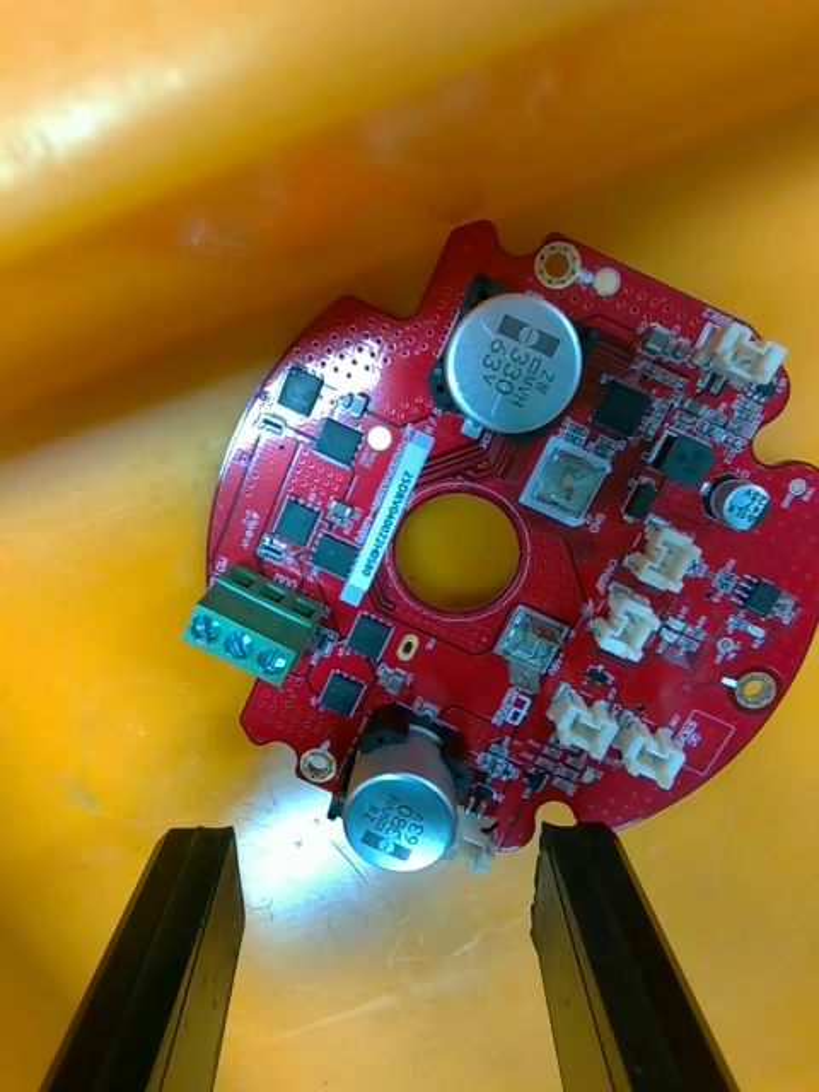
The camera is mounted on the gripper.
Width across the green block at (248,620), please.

about 1.5 centimetres

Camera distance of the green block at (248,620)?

about 9.2 centimetres

